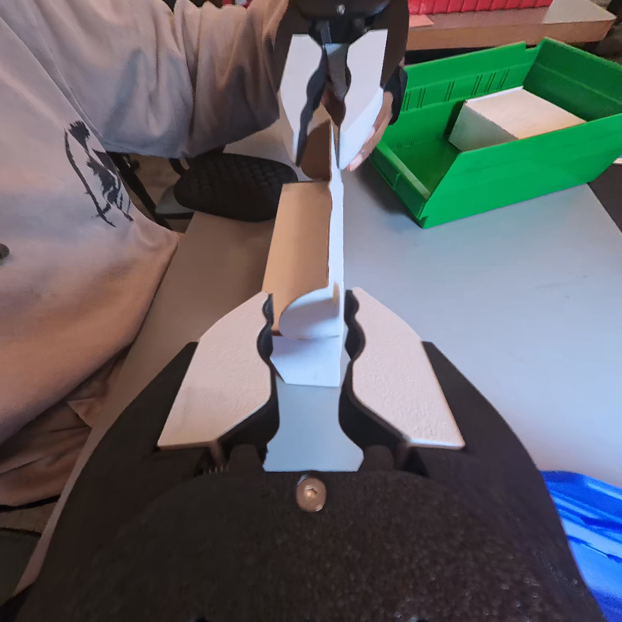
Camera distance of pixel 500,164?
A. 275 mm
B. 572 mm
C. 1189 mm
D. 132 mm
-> A
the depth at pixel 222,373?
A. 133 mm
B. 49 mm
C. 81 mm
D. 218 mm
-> C
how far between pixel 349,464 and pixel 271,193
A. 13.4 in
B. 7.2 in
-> A
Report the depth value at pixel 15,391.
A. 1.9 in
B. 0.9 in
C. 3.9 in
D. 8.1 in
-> D
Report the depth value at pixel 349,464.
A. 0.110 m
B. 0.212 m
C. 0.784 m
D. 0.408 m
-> B
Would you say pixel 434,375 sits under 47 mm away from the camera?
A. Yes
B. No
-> B
